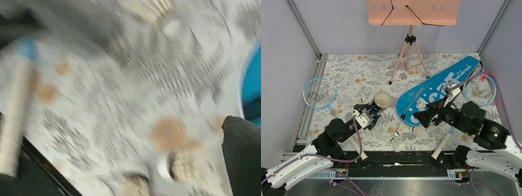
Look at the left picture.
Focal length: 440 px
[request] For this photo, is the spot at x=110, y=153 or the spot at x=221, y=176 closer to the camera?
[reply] The spot at x=221, y=176.
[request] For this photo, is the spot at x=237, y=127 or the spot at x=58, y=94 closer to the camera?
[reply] The spot at x=237, y=127.
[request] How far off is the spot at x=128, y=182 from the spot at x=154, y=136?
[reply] Around 0.065 meters.
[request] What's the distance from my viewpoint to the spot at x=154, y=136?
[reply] Around 0.491 meters.
